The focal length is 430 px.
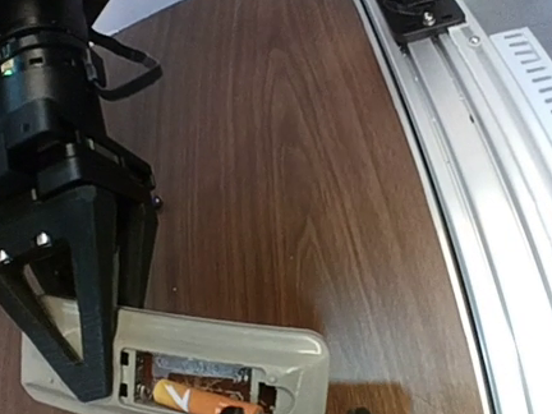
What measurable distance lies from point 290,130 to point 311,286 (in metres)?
0.136

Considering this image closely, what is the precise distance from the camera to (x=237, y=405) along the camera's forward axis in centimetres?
13.9

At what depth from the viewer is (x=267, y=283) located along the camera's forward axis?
0.292 meters

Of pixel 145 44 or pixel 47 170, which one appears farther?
pixel 145 44

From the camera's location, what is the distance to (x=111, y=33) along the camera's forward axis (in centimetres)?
59.9

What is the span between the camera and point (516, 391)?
0.199 m

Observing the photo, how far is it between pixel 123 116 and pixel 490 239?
1.277 ft

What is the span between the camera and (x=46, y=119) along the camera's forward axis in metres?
0.125

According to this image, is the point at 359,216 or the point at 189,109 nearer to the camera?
the point at 359,216

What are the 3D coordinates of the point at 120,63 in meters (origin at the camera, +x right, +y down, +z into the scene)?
(-0.205, -0.188, 0.521)

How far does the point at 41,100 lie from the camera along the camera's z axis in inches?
4.96

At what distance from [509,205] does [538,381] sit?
0.372 feet

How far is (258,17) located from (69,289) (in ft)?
1.254

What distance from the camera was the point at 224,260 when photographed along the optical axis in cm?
31.4

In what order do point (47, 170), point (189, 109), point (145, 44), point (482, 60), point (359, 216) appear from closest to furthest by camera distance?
point (47, 170) < point (359, 216) < point (482, 60) < point (189, 109) < point (145, 44)

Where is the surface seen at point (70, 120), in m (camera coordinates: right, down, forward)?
(-0.072, -0.030, 0.137)

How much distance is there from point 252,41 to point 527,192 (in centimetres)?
31.2

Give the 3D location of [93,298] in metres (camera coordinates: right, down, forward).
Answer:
(-0.065, 0.032, 0.142)

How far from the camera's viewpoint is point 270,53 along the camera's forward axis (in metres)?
0.412

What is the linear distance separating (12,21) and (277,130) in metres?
0.233

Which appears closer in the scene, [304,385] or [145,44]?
[304,385]

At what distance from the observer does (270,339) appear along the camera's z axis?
0.147 m

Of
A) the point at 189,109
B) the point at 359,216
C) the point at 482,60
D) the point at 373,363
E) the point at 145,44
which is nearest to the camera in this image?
the point at 373,363
